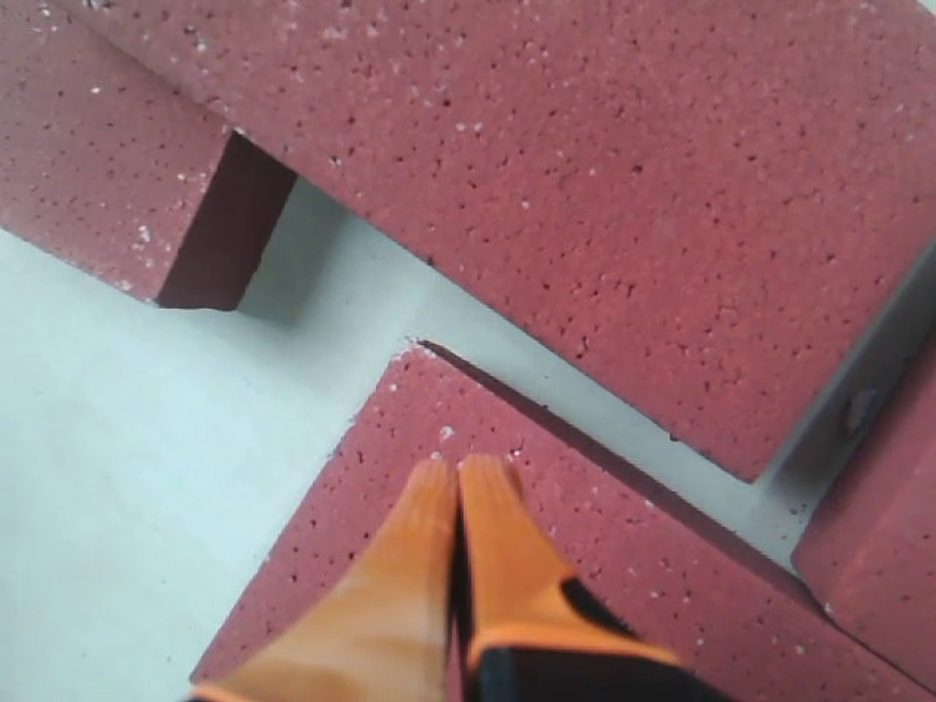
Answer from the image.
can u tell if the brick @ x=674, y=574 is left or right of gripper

right

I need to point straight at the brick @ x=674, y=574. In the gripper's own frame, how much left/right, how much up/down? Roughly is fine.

right: 6 centimetres, down: 5 centimetres

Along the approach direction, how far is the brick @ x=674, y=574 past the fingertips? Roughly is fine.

5 centimetres

